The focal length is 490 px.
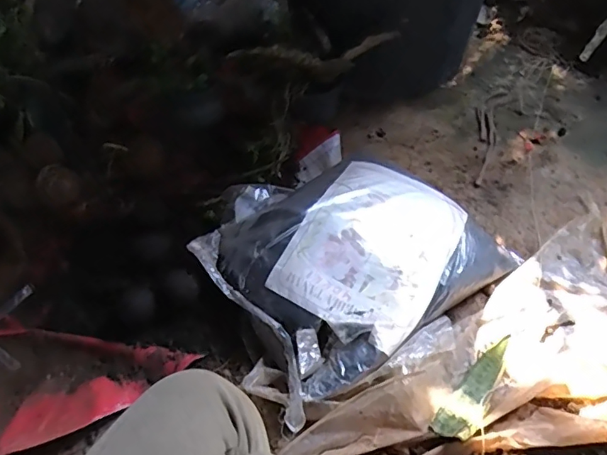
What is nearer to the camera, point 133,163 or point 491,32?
point 133,163

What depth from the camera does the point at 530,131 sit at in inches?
37.69

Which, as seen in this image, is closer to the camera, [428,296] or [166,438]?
[166,438]

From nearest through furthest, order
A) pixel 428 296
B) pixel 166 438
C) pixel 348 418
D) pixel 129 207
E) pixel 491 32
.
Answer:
pixel 166 438
pixel 348 418
pixel 428 296
pixel 129 207
pixel 491 32

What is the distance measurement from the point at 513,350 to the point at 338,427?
0.267m

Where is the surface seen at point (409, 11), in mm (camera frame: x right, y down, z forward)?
(192, -389, 887)

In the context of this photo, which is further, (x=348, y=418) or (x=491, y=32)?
(x=491, y=32)

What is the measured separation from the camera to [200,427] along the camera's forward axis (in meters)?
0.424

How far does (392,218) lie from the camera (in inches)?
28.81

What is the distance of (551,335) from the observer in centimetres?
69.0

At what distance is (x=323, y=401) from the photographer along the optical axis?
0.613 m

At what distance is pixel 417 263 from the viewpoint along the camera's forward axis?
0.697 metres

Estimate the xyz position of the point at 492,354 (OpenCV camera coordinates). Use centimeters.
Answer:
(25.5, 17.1, 66.3)

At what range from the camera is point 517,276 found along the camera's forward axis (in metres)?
0.747

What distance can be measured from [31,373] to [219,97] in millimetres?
571

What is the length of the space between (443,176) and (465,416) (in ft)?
1.428

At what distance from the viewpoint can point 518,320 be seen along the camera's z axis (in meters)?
0.704

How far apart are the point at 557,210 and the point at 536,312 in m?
0.210

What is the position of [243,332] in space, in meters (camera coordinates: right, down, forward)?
(-0.082, 0.145, 0.680)

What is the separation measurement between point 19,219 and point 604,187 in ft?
3.243

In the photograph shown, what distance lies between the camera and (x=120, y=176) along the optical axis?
90.8cm

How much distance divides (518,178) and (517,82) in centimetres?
29.8

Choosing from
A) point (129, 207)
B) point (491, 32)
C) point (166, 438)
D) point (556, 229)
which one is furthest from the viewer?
point (491, 32)
